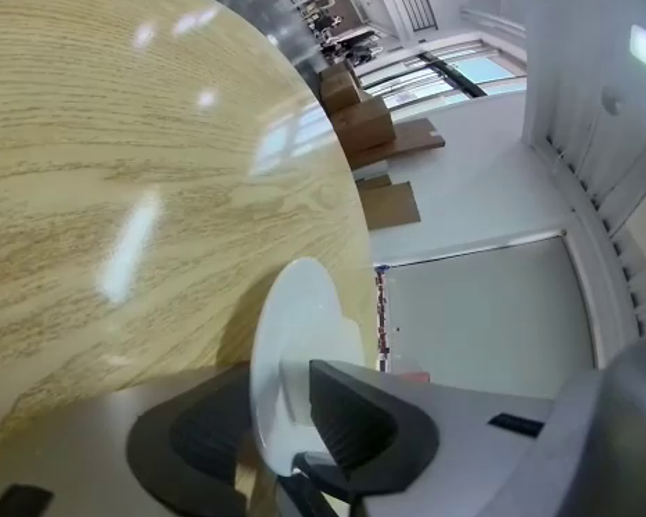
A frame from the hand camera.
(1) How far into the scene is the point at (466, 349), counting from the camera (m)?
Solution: 1.600 meters
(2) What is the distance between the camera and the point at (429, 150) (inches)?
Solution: 92.3 inches
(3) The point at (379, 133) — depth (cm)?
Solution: 218.7 centimeters
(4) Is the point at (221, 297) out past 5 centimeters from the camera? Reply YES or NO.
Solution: YES
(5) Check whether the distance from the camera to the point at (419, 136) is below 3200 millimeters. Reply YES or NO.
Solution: YES
